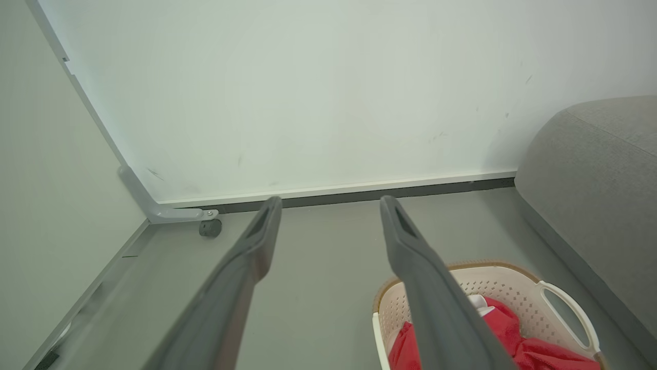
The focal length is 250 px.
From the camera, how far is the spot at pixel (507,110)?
66.7 centimetres, roughly.

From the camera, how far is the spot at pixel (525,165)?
61.2 centimetres, roughly.

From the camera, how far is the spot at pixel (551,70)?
60.7 centimetres, roughly.

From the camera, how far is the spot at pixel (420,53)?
57.8 centimetres, roughly.

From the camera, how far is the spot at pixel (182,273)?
65.8 centimetres, roughly.

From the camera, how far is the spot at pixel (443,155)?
74.2 centimetres, roughly.

